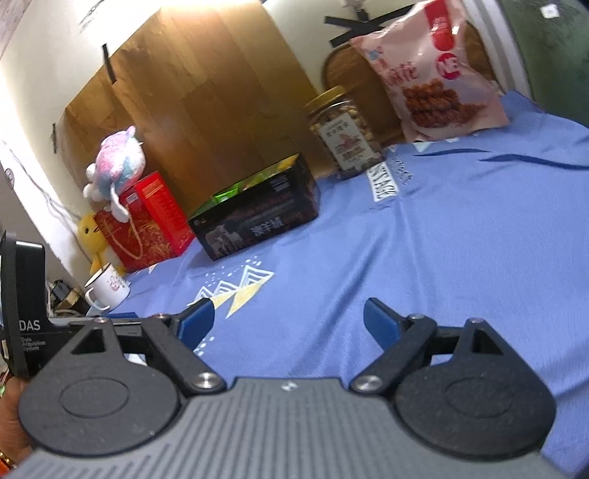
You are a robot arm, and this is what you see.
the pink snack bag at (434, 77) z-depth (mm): 318
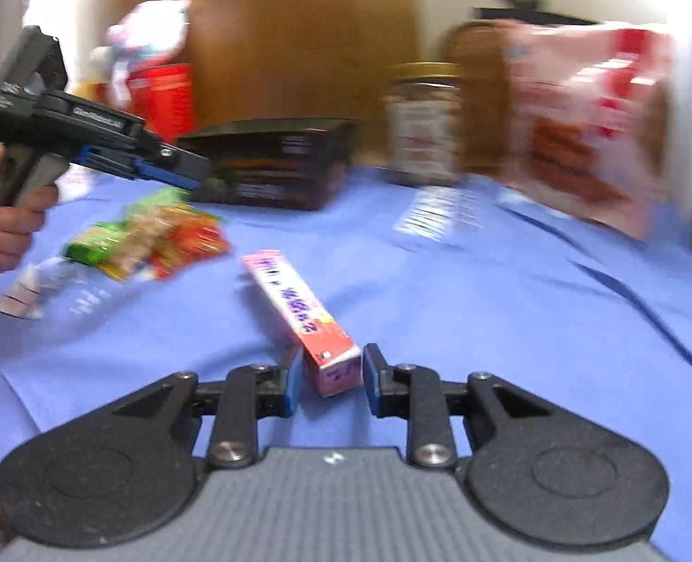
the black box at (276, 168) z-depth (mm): 333
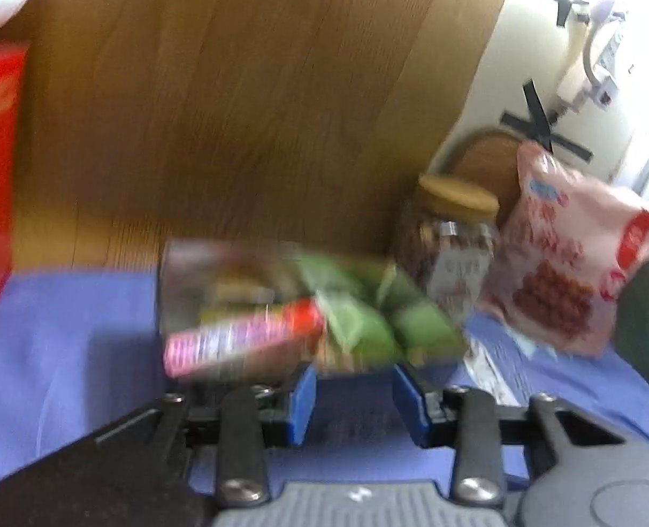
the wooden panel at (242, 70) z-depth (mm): 299
